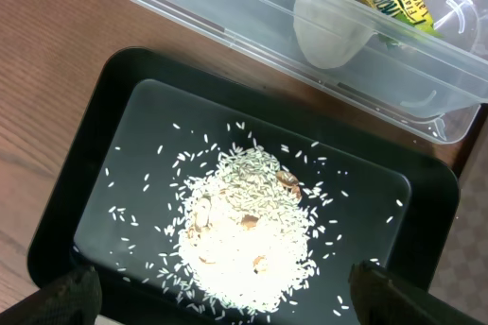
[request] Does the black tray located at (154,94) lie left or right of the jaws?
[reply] Left
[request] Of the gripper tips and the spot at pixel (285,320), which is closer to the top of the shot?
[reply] The gripper tips
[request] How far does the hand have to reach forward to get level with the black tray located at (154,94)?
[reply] About 18.7 cm
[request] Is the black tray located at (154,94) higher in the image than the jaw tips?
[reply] Yes
